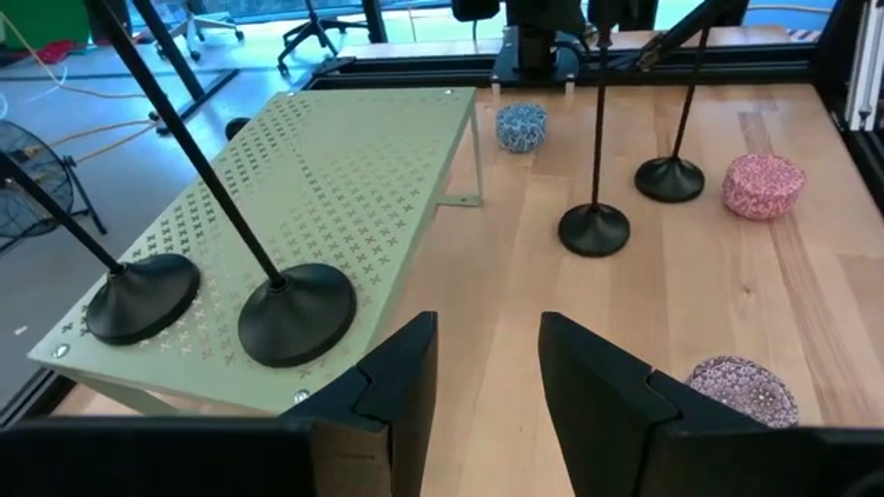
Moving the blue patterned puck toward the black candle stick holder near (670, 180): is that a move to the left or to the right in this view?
Right

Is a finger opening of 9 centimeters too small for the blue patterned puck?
No

